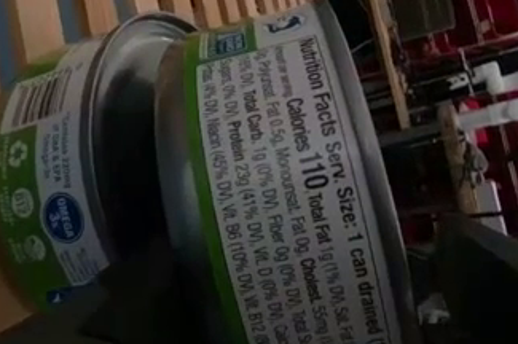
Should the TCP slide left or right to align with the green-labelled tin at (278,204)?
Left
